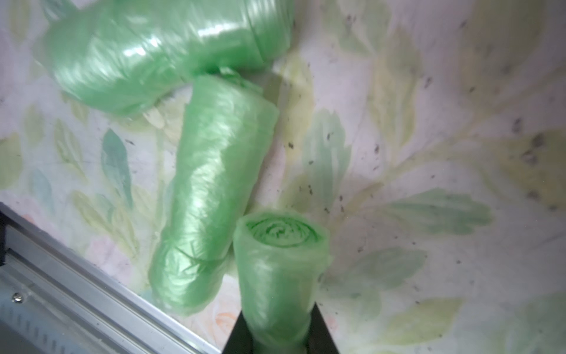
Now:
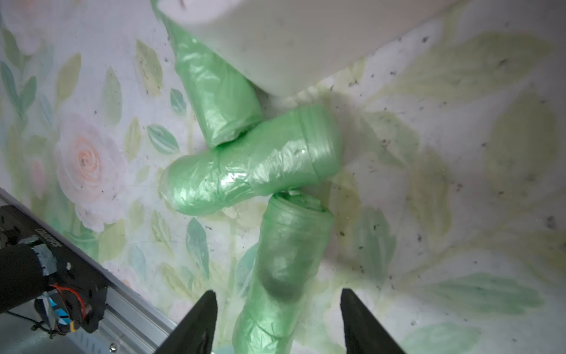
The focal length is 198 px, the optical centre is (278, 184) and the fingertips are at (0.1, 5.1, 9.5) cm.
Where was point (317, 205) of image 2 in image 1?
[257, 91]
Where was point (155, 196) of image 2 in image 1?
[57, 98]
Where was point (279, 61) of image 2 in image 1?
out of view
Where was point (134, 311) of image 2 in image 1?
[42, 253]
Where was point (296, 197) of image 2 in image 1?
[230, 78]
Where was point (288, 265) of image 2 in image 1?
[213, 164]
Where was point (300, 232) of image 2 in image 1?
[229, 118]
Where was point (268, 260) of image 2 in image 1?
[188, 157]
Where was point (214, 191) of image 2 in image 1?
[113, 59]
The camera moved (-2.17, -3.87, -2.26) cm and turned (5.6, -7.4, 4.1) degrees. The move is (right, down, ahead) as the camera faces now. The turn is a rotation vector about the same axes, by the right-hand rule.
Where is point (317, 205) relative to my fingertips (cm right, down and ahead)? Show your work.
In image 1: (257, 91)
Lens distortion: small
Corrected for the turn = (257, 91) rotated by (-5.6, 7.4, -4.1) degrees = (277, 115)
Shift in y = 115 − 205 = -90 px
Pixels from centre = 115 − 184 = -69 px
Depth = (focal length × move down − pixels from centre × move ahead) / shift = (198 × (-3.87) − (-69) × (-2.26)) / (-90) = (-766.26 − 155.94) / (-90) = -922.2 / (-90) = 10.2 cm
Right of the camera = (x − centre x) × depth / focal length = (317 − 278) × 10.2 / 198 = 2.0 cm
Down from the camera = (y − centre y) × depth / focal length = (205 − 184) × 10.2 / 198 = 1.1 cm
From the fingertips = (right, down, depth) − fingertips = (2.0, 1.1, 10.2) − (0.1, 5.1, 9.5) = (1.9, -4.0, 0.7) cm
Between the fingers? no
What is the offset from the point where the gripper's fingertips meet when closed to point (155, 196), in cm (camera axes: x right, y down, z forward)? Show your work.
In image 1: (57, 98)
Lens distortion: small, but non-square pixels can throw off triangulation
Depth by eye ≈ 17.6 cm
Right of the camera ≈ -10.9 cm
Down from the camera ≈ 0.9 cm
From the fingertips = (right, down, depth) − fingertips = (-10.9, 0.9, 17.6) − (0.1, 5.1, 9.5) = (-11.0, -4.2, 8.1) cm
Between the fingers? no
